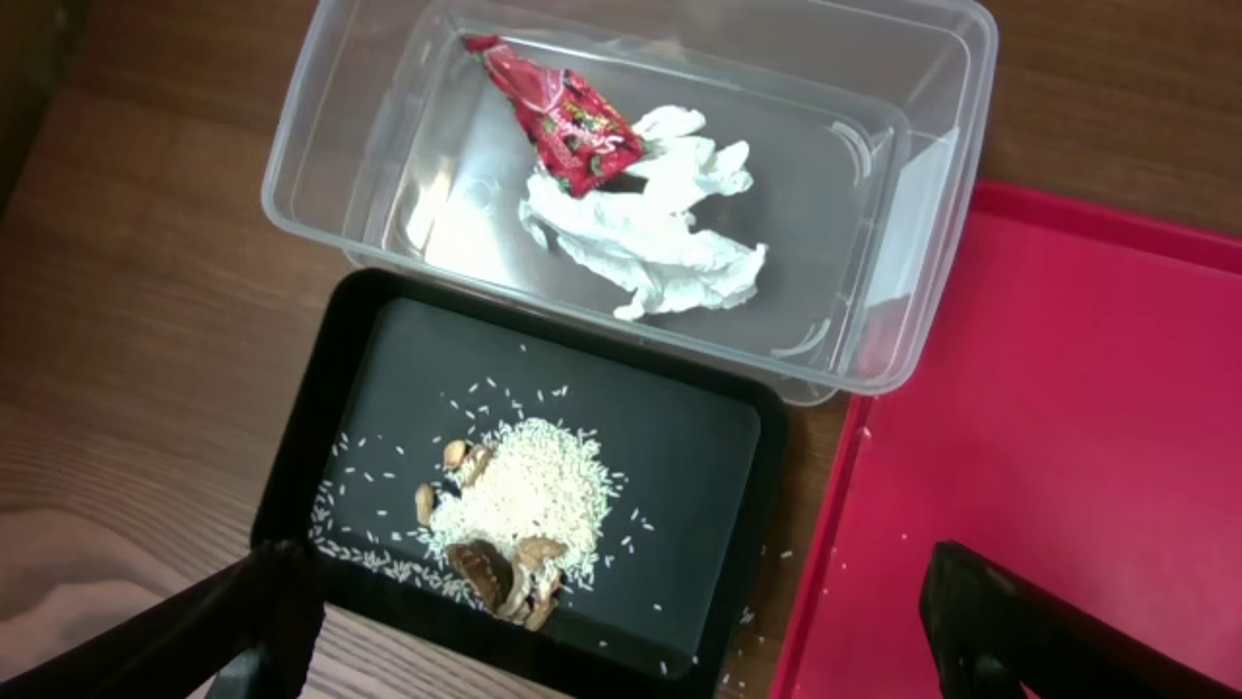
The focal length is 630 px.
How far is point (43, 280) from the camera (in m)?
0.43
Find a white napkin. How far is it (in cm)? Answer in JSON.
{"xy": [687, 270], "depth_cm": 35.0}
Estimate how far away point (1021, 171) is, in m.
0.37
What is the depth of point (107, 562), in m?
0.40
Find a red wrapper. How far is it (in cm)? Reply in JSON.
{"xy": [588, 144], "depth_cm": 36.2}
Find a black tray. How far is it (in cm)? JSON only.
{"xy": [416, 342], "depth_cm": 39.3}
